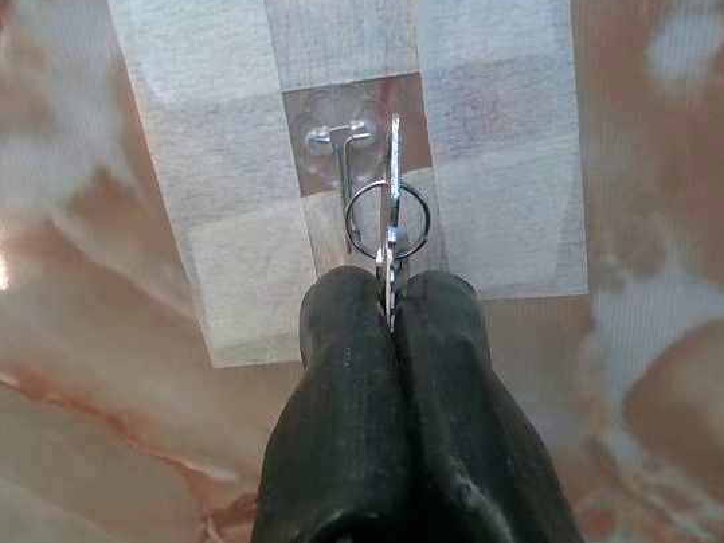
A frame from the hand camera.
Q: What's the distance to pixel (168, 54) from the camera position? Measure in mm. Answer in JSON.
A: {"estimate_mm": 120}
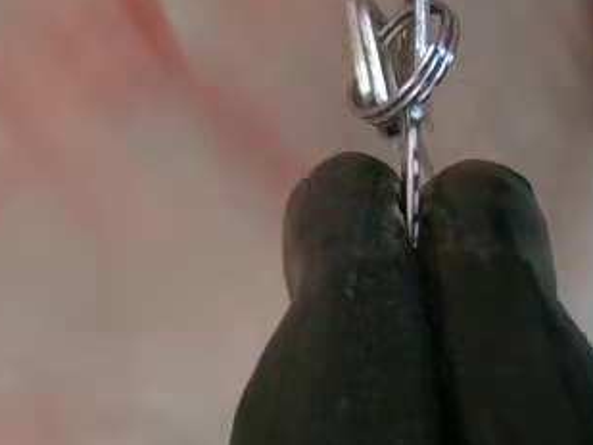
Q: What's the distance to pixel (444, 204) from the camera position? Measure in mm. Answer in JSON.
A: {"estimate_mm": 81}
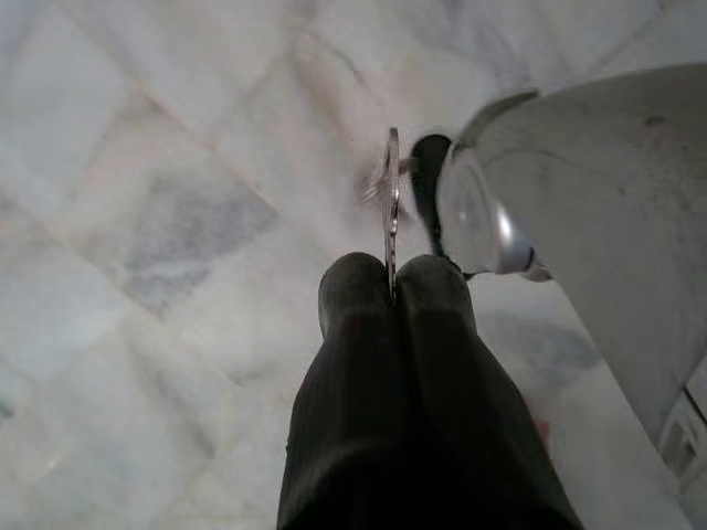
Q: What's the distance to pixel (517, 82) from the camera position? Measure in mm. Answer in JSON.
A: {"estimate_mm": 563}
